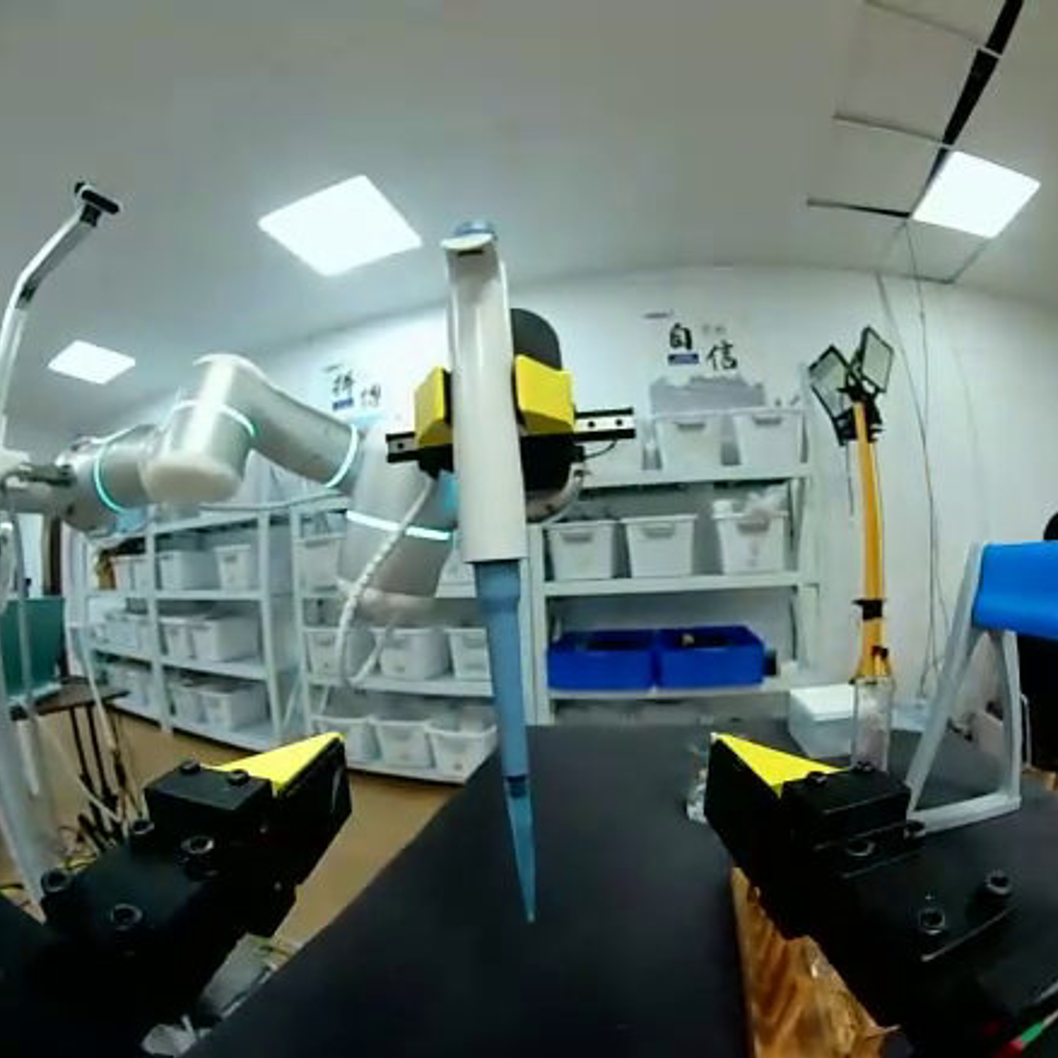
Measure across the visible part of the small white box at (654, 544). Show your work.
True size ~ 25.4 cm
Edge pixels: (627, 544), (692, 544)
Size in pixels = 692 - 627 = 65 px
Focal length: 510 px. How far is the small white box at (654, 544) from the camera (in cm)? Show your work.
Depth = focal length * true size / size in pixels = 510 * 25.4 / 65 = 199.3 cm
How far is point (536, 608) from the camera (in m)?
2.017
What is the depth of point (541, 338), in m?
0.276
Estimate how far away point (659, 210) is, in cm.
191.2
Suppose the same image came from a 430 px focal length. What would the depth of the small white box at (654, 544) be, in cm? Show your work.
Depth = focal length * true size / size in pixels = 430 * 25.4 / 65 = 168.0 cm
